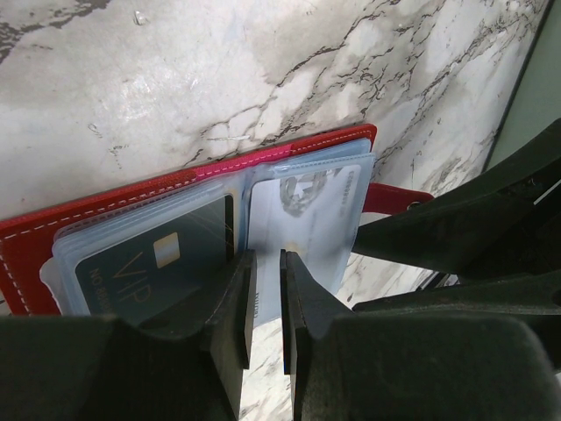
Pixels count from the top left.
> For this image, determine the depth of point (229,181). [cm] Roughly is fine. Reply in plain English.
It's about 12 centimeters away.
> How far back from the lens is the small red folding card holder seen at (175,184), in cm? Roughly is fine. Reply in plain English.
Roughly 11 centimeters.
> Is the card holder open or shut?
The card holder is open.
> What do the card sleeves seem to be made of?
They seem to be made of clear plastic.
> What's the camera depth reading for point (231,82), in cm? Roughly is fine. Reply in plain English.
11 centimeters from the camera.
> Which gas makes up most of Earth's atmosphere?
Nitrogen
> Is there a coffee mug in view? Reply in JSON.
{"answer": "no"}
